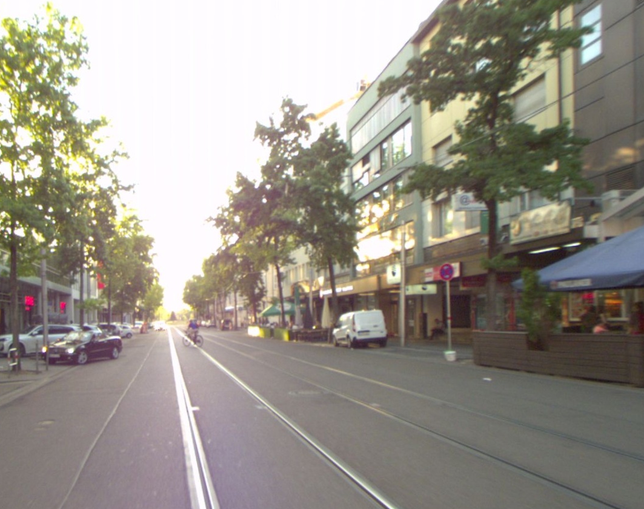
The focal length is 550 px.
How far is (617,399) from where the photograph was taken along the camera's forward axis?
11695 mm

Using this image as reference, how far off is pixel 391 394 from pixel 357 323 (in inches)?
611

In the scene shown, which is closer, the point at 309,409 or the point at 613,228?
the point at 309,409

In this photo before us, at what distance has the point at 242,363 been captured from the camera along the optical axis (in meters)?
19.7

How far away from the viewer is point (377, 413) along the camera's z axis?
9.83 m

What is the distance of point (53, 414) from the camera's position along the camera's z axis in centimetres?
910

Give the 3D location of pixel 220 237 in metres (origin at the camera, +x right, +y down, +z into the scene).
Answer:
(-12.03, -1.97, 63.13)

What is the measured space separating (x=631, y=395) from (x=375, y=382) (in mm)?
4968

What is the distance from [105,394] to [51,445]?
17.7 feet

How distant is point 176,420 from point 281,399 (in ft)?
9.89

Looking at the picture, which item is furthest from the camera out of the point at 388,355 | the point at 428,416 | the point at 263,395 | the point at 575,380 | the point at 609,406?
the point at 388,355

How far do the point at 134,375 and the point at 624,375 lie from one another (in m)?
11.9

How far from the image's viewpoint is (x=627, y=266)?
533 inches

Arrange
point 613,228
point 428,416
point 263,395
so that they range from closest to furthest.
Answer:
point 428,416
point 263,395
point 613,228

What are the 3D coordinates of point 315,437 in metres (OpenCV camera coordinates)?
(-0.13, 2.54, 7.65)

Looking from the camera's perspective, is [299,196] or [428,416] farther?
[299,196]

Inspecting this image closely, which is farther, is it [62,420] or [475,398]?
[475,398]

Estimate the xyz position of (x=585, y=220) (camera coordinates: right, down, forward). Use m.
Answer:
(7.81, -0.87, 20.40)

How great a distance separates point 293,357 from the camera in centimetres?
2261

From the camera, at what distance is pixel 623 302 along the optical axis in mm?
20206

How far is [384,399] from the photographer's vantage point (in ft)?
38.2

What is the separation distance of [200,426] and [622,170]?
17.2m

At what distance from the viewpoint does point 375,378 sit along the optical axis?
15217mm
